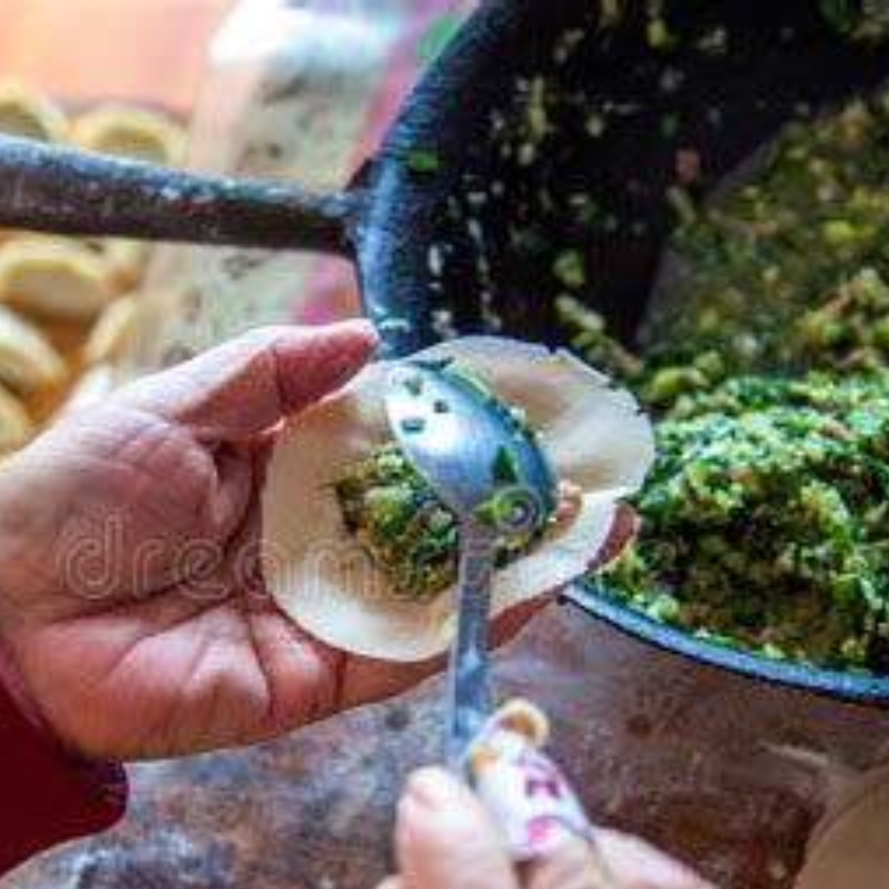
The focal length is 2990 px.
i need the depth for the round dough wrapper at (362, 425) Around 0.724 meters.
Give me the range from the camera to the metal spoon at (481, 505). Around 0.683 meters.
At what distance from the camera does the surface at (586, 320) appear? Around 0.848 meters.
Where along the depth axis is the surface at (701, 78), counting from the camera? Around 0.868 meters.
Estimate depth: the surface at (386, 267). Around 0.772 meters.
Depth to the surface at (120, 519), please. Around 0.716 meters.
